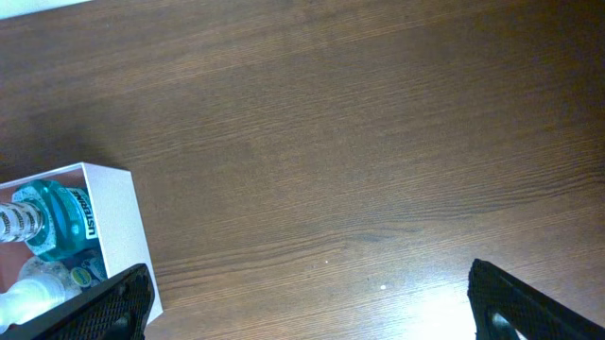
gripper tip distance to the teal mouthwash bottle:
11.6 inches
